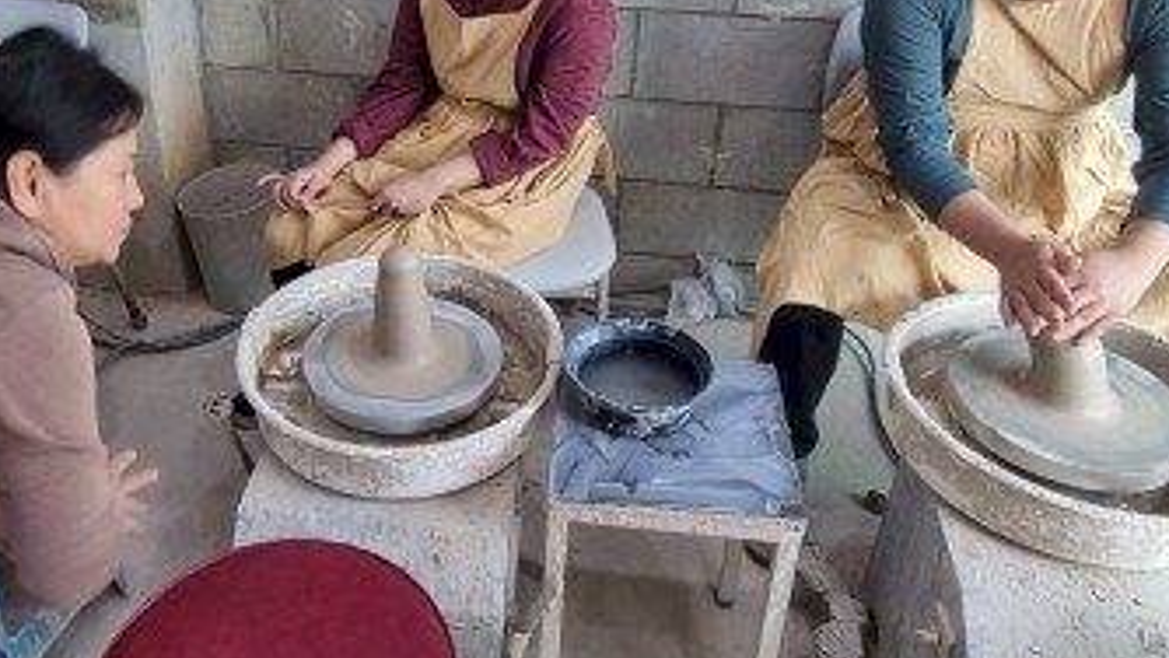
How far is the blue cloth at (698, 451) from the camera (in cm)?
144.6
